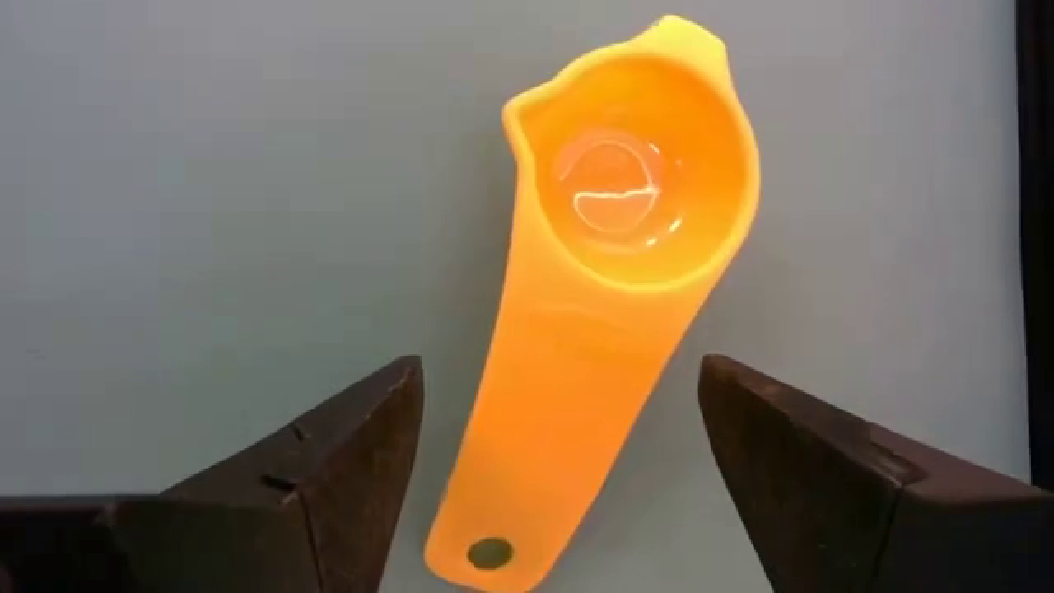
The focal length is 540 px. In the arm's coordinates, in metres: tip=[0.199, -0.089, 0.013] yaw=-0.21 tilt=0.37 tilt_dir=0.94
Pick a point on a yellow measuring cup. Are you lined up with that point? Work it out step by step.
Yellow measuring cup: pixel (610, 282)
Where the gripper would land: (572, 386)
Error right in the image ≈ 0.003 m
Error up in the image ≈ 0.021 m
Image right, in the arm's axes = (cos(yaw), sin(yaw)) = (cos(-0.21), sin(-0.21)) = (0.978, -0.208)
Image up, in the arm's axes = (-sin(yaw), cos(yaw)) = (0.208, 0.978)
Move = error right × image right + error up × image up = 0.003 × (0.978, -0.208) + 0.021 × (0.208, 0.978) = (0.007, 0.020) m
Goal = tip + move = (0.199, -0.089) + (0.007, 0.020) = (0.206, -0.069) m
Length of the move = √(0.007² + 0.020²) = 0.021 m
Lined up (within 0.02 m)? 0.021 ≥ 0.02, so no
